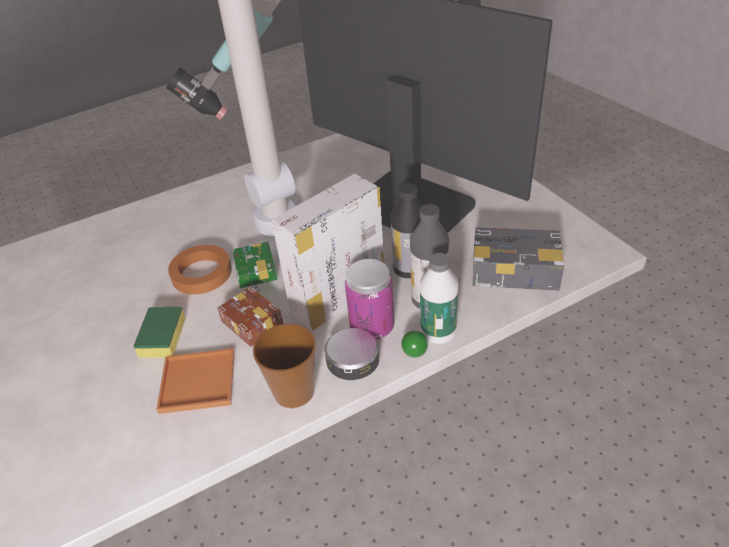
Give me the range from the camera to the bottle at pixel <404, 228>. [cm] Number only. 108.2
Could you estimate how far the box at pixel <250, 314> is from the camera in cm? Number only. 106.4
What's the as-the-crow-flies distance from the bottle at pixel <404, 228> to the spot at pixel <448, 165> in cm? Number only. 18.3
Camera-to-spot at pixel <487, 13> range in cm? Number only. 96.2
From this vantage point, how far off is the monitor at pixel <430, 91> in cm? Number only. 111.5
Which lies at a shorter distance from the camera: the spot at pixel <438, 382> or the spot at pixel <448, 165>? spot at pixel <448, 165>
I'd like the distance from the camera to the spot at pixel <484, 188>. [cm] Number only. 134.9
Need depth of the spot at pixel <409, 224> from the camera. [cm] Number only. 107.6
